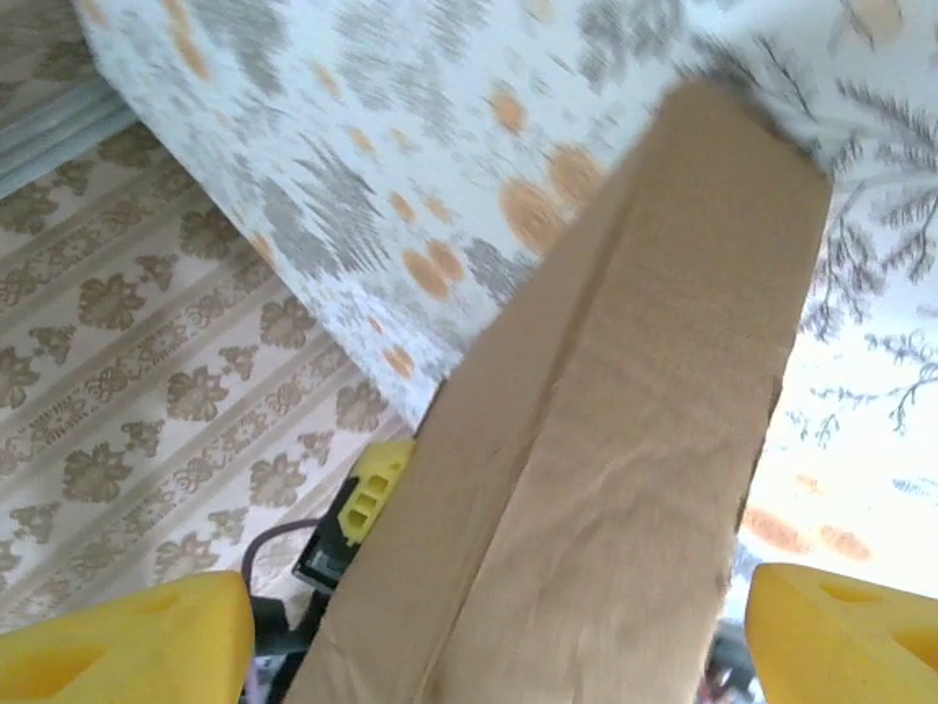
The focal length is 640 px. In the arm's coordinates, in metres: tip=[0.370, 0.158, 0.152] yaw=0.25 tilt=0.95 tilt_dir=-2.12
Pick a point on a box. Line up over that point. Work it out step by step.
Box: at (528, 601)
Going straight down, the gripper lands at: (932, 130)
Gap right in the picture ≈ 0.002 m
Gap up in the picture ≈ -0.015 m
Picture right, in the arm's axes = (cos(yaw), sin(yaw)) = (cos(0.25), sin(0.25)) = (0.969, 0.247)
Picture up, in the arm's axes = (-sin(yaw), cos(yaw)) = (-0.247, 0.969)
Move = gap right × picture right + gap up × picture up = 0.002 × (0.969, 0.247) + (-0.015) × (-0.247, 0.969) = (0.006, -0.014) m
New position = tip + move = (0.370, 0.158) + (0.006, -0.014) = (0.376, 0.144) m
Distance to move = √(0.006² + (-0.014)²) = 0.015 m
Lined up before the move (within 0.02 m)? 0.015 < 0.02, so yes
